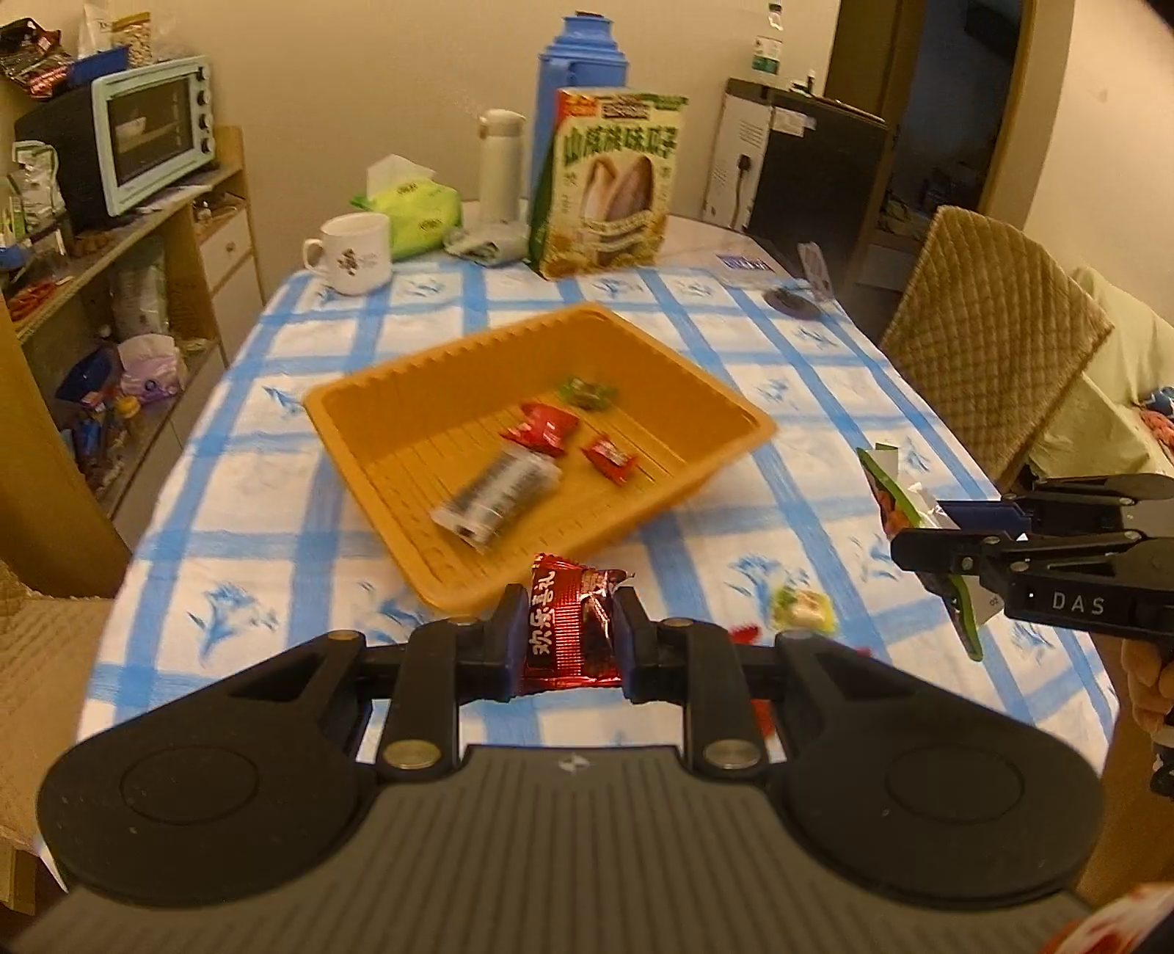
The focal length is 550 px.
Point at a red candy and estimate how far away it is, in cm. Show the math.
Position in the image: (601, 452)
Edge pixels: (590, 444), (629, 473)
Apparent size = sqrt((629 - 590)^2 + (473 - 444)^2) = 49 px
Real size ≈ 3.6 cm
Depth = focal length * real size / apparent size = 550 * 3.6 / 49 = 40.4 cm
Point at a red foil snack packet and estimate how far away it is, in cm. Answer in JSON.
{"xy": [569, 643], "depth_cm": 13.4}
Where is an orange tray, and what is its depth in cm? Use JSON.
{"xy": [409, 428], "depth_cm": 40.7}
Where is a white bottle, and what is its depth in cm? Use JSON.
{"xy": [499, 133], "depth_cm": 71.4}
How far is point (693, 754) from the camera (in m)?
0.060
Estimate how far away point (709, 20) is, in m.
0.945
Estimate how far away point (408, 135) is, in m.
1.111
